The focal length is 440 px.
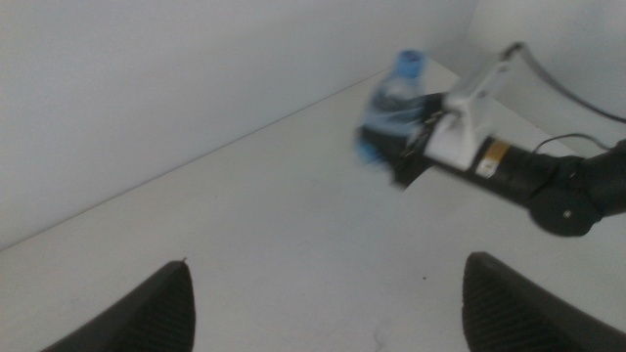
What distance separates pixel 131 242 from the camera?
588 mm

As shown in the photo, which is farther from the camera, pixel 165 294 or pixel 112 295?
pixel 112 295

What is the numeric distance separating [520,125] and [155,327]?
2.548 ft

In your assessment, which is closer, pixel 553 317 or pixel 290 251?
pixel 553 317

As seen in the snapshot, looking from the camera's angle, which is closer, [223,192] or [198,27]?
[198,27]

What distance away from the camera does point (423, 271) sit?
0.570 metres

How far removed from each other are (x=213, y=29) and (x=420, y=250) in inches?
15.30

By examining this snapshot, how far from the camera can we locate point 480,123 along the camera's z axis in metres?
0.437

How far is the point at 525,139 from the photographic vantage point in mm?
735

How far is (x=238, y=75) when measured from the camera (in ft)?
2.044

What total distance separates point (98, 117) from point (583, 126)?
81.0cm

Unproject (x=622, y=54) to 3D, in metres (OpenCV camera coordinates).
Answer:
(0.495, -0.195, 0.707)

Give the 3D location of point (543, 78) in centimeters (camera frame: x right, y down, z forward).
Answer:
(43.4, -18.4, 83.9)

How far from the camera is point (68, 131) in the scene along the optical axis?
51.8 cm

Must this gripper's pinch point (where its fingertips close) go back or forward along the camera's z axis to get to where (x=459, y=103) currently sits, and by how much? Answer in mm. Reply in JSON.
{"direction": "forward", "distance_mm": 299}

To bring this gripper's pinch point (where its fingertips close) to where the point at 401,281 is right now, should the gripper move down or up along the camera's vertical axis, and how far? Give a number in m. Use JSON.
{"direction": "down", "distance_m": 0.101}

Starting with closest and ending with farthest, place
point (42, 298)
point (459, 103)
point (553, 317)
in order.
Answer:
point (553, 317) < point (459, 103) < point (42, 298)

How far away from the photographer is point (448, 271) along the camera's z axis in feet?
1.873

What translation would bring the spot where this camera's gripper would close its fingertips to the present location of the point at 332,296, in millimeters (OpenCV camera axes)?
(20, 117, 424)

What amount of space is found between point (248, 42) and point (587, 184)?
1.406ft

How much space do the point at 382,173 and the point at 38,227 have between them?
0.484 metres

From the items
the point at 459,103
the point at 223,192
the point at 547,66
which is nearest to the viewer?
the point at 459,103

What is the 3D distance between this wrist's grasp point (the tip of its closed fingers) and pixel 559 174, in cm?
36.8

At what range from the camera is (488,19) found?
0.868 meters

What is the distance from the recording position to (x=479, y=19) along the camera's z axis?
88.2cm

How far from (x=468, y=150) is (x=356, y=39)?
358mm

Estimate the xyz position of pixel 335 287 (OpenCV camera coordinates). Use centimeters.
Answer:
(2.9, 13.9, 55.2)
